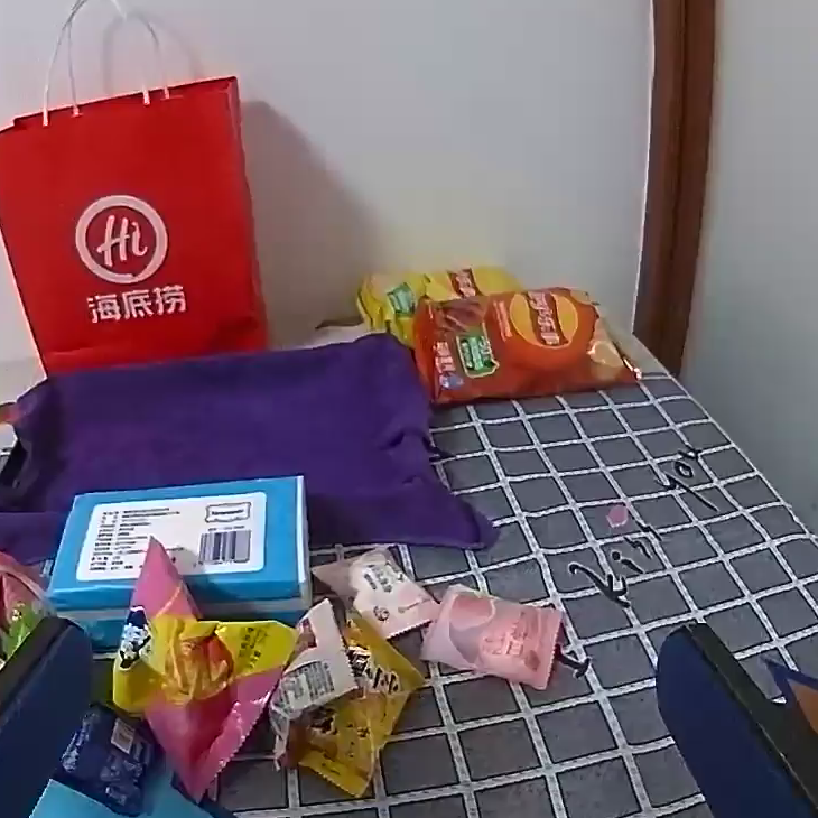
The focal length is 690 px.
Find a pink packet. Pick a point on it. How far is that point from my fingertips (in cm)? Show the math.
Where the fingertips would meet: pixel (381, 620), depth ≈ 12.9 cm
Pink packet: pixel (476, 631), depth ≈ 38.1 cm
Ahead = object depth − fingertip depth = 38.1 − 12.9 = 25.2 cm
Right of the fingertips ≈ 5.7 cm
Down from the fingertips ≈ 7.8 cm
Straight-line distance = √(ahead² + right² + down²) = √(25.2² + 5.7² + 7.8²) = 27.0 cm
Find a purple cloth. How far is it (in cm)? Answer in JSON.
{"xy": [340, 419], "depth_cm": 58.0}
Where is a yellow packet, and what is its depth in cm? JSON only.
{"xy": [340, 743], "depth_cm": 31.8}
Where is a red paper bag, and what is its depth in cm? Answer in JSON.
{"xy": [122, 202], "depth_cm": 54.2}
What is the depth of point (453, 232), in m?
0.745
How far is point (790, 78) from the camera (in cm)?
50.4
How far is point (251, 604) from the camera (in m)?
0.379
